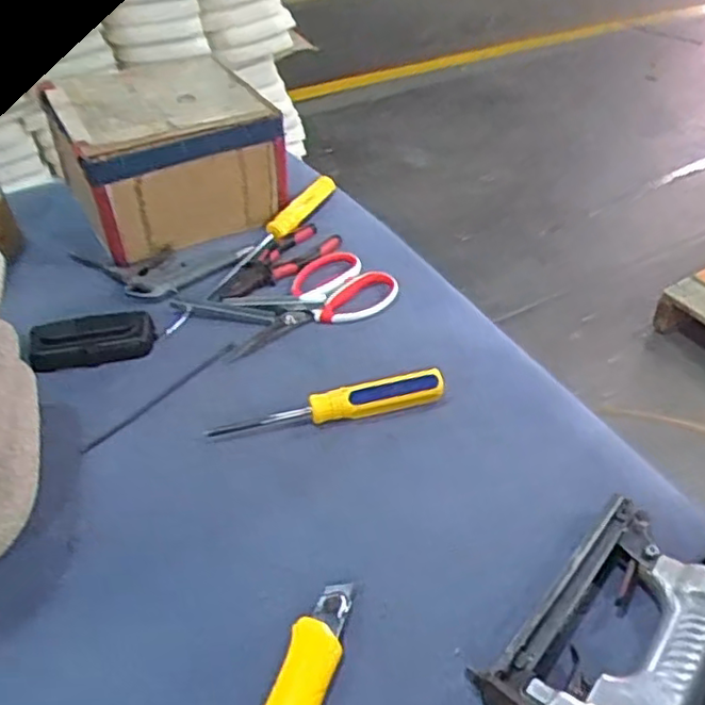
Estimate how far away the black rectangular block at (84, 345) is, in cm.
64.8
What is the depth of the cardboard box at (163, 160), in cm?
80.4
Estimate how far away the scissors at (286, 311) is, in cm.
69.3
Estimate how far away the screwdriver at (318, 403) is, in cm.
58.0
